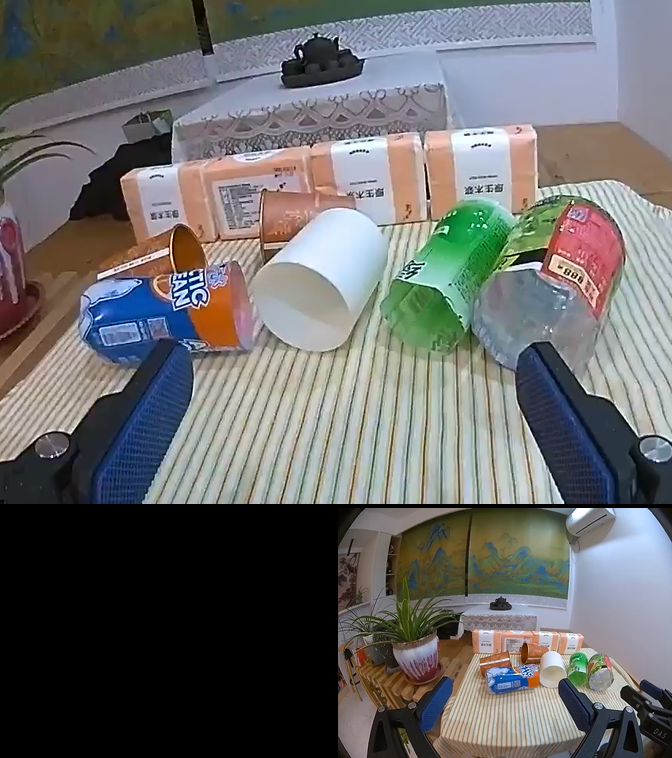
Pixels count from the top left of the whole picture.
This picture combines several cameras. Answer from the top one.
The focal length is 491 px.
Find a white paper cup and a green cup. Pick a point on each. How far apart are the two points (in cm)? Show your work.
White paper cup: at (322, 287), depth ≈ 31.3 cm
Green cup: at (449, 275), depth ≈ 30.7 cm
Offset in the image plane ≈ 8.2 cm
Depth offset = 31.3 − 30.7 = 0.6 cm
Distance = √(offset in the image plane² + depth offset²) = √(8.2² + 0.6²) = 8.2 cm
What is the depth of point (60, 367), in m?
0.348
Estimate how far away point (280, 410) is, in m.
0.290
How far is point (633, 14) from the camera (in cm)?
141.8
